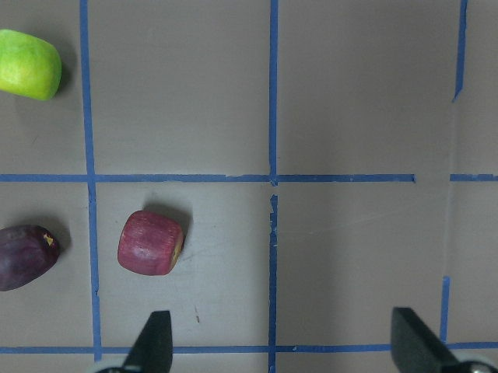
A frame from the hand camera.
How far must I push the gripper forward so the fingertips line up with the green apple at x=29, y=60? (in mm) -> 253 millimetres.
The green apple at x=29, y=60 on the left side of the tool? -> Yes.
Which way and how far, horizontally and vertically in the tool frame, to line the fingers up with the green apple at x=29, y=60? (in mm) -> Left: 257 millimetres / up: 170 millimetres.
